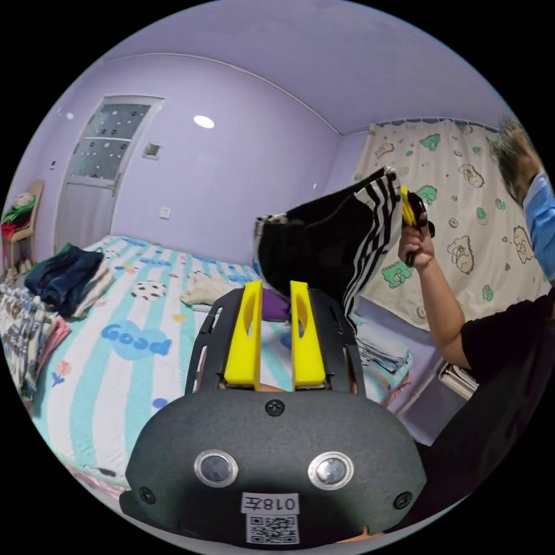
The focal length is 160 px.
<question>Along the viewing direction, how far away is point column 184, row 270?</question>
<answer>It's about 117.0 centimetres away.</answer>
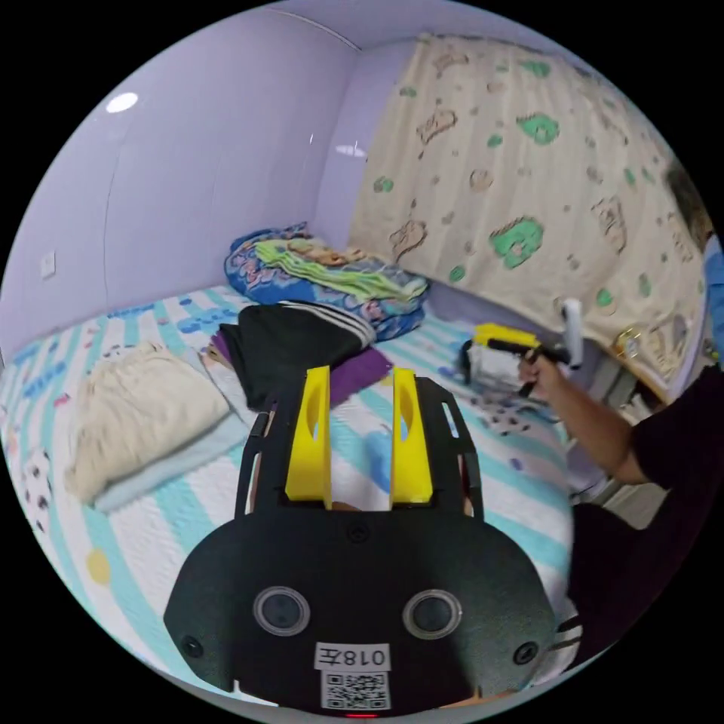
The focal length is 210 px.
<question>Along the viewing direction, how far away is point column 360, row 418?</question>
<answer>It's about 46.9 centimetres away.</answer>
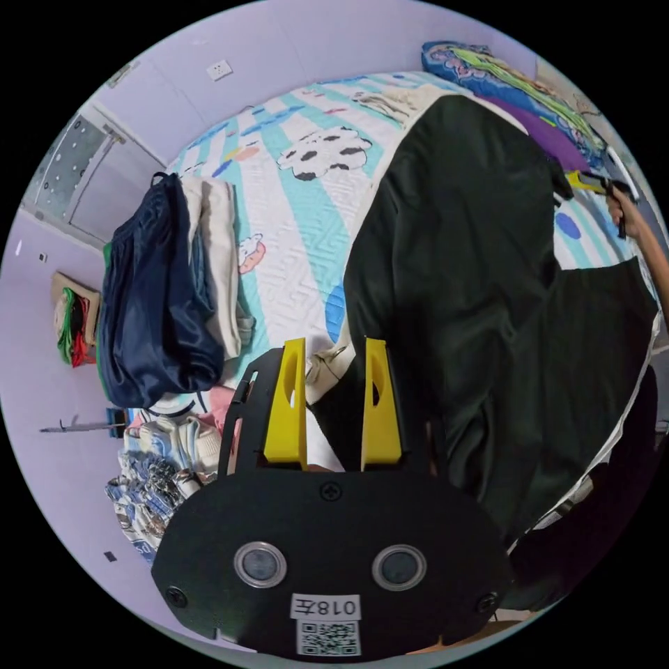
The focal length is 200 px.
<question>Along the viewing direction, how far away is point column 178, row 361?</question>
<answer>It's about 18.7 centimetres away.</answer>
